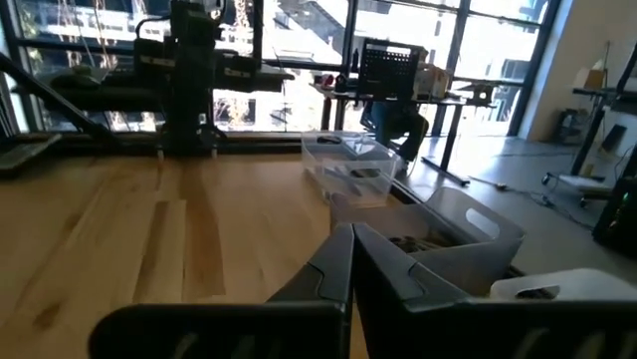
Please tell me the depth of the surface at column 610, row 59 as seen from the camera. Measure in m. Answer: 4.759 metres or so.
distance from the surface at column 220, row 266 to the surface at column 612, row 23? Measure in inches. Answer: Just about 252.8 inches.
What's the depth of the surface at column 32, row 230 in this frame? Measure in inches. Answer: That's 15.3 inches.
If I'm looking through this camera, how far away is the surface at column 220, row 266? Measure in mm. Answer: 368 millimetres from the camera.
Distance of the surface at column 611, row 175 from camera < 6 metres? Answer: Yep
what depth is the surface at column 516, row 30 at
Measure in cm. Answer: 451.6 centimetres or so.
